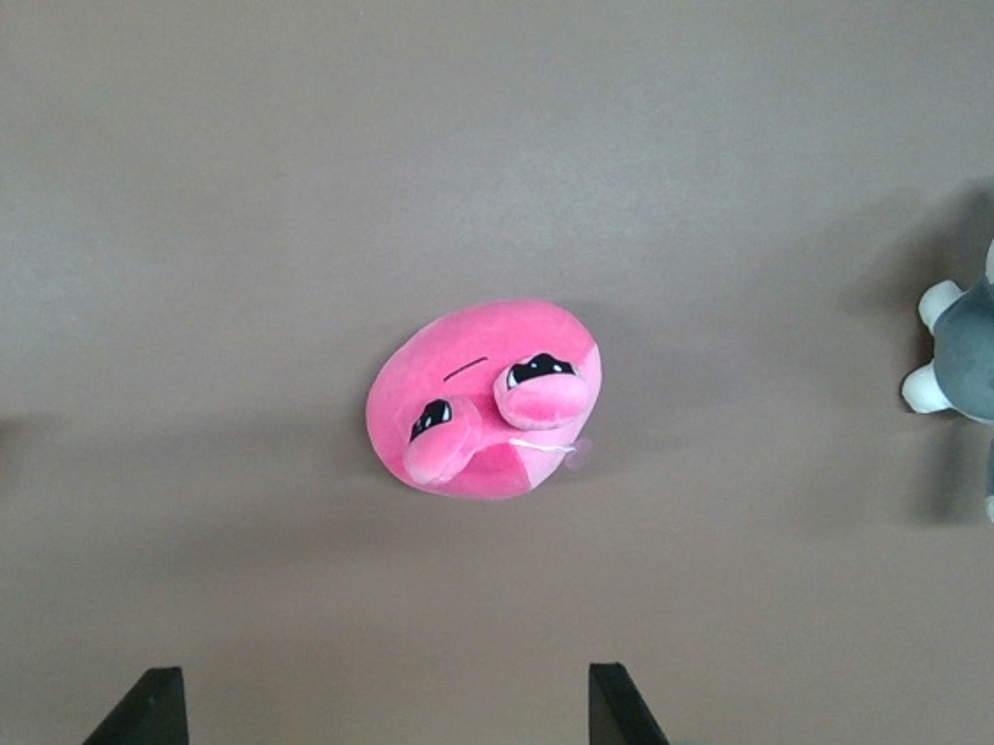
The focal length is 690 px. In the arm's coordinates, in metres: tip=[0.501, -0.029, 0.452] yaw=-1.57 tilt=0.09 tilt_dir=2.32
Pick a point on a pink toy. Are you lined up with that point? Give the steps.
Pink toy: pixel (477, 406)
Where the gripper would land: (440, 442)
Error right in the picture: about 0.024 m
Error up in the picture: about 0.020 m
Picture right, in the arm's axes = (cos(yaw), sin(yaw)) = (cos(-1.57), sin(-1.57)) = (0.001, -1.000)
Picture up, in the arm's axes = (-sin(yaw), cos(yaw)) = (1.000, 0.001)
Move = error right * picture right + error up * picture up = 0.024 * (0.001, -1.000) + 0.020 * (1.000, 0.001) = (0.020, -0.024) m
Target = tip + move = (0.501, -0.029) + (0.020, -0.024) = (0.521, -0.053) m
Distance to move = sqrt(0.020^2 + (-0.024)^2) = 0.031 m
Lined up (within 0.02 m)? 0.031 >= 0.02, so no
